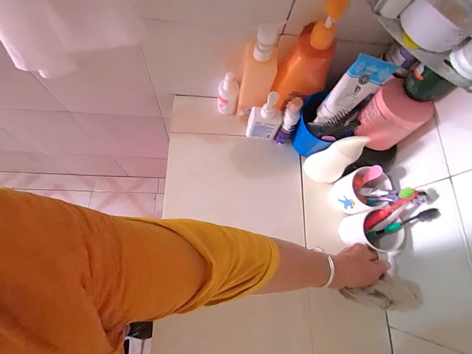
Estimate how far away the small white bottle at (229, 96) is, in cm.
57.4
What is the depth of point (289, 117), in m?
0.520
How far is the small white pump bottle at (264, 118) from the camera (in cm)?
53.7
